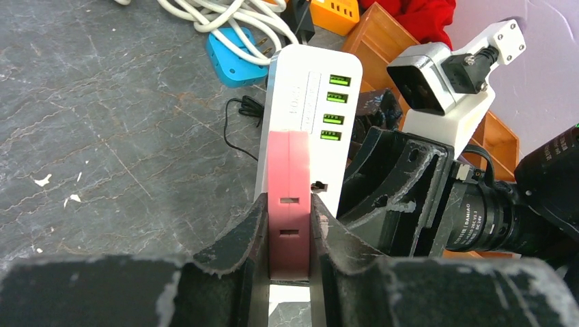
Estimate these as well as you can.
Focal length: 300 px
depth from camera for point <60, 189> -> 9.0 inches
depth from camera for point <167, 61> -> 11.7 inches
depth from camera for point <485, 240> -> 7.8 inches
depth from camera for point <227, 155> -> 11.8 inches
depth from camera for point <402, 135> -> 8.0 inches
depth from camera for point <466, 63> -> 6.5 inches
